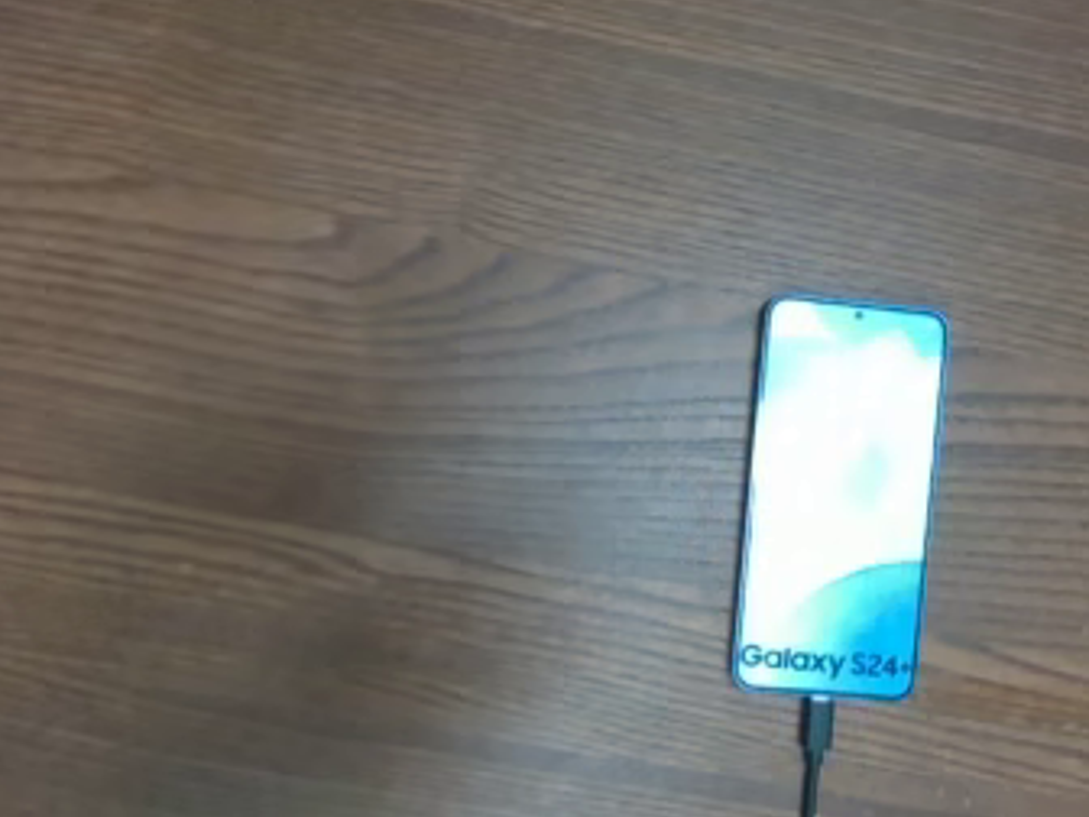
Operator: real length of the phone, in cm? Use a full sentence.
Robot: The maximum extent of the phone is roughly 15.8 centimetres.
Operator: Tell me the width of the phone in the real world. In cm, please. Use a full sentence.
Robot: Width-wise, the phone comes in at 7.2 centimetres.
